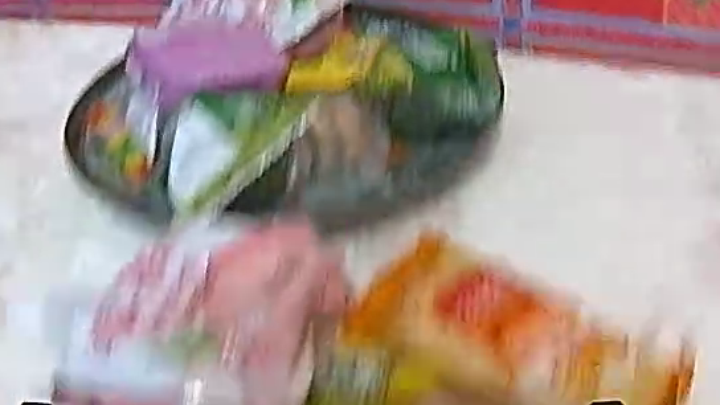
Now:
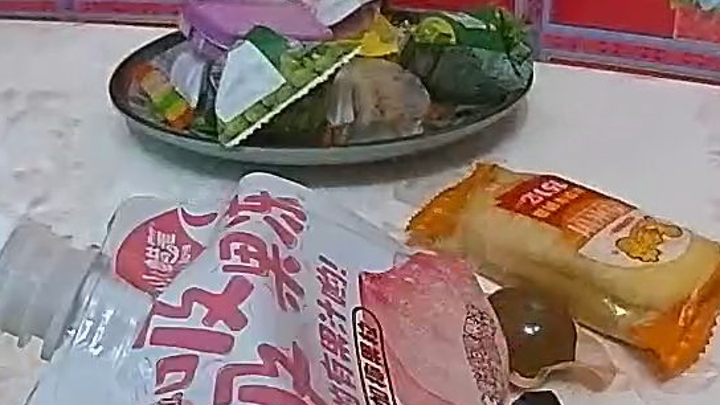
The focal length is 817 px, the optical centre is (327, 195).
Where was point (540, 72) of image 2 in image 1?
[514, 83]
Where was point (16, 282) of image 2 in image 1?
moved
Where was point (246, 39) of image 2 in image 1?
[197, 96]
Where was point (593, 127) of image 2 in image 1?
[568, 149]
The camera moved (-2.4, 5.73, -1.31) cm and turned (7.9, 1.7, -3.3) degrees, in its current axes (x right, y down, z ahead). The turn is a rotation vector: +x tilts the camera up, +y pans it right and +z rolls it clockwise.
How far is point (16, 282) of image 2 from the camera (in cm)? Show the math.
Match in image 1: it moved, so can't triangulate
Depth ≈ 10.0 cm
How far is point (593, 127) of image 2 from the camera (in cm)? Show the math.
Match in image 1: (568, 149)
Lens distortion: too large to triangulate
Depth ≈ 32.0 cm
